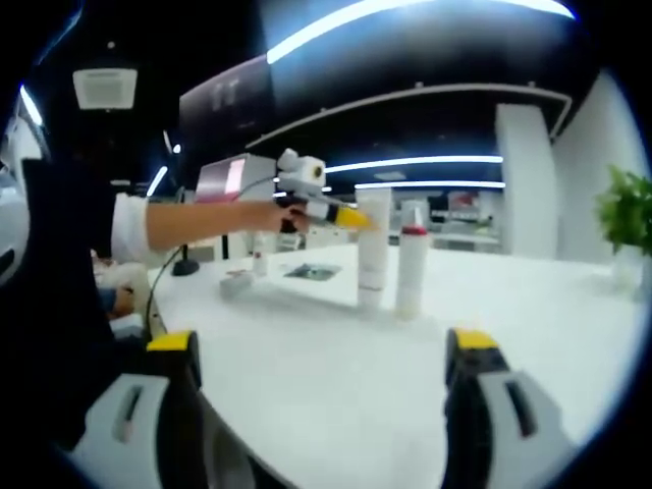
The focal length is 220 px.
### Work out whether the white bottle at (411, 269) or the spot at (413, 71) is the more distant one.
the spot at (413, 71)

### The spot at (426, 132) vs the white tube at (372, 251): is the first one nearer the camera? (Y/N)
N

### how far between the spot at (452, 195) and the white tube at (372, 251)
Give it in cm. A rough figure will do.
547 cm

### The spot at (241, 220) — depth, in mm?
357 mm

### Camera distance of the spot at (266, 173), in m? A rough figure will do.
5.03 m

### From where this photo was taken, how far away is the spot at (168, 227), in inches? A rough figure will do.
11 in

